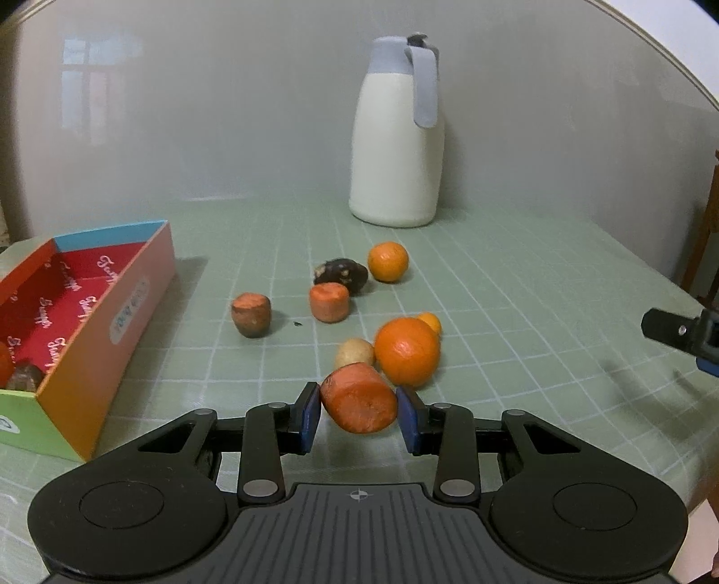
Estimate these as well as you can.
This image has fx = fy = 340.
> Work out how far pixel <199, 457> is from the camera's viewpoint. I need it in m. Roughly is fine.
0.07 metres.
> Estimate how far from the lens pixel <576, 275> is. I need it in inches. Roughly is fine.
14 inches.
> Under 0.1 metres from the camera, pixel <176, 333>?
No.
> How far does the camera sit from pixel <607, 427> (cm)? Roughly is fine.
17 centimetres.
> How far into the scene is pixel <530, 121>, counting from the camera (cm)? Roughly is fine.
48 centimetres.
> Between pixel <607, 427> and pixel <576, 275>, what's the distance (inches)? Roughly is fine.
10 inches.
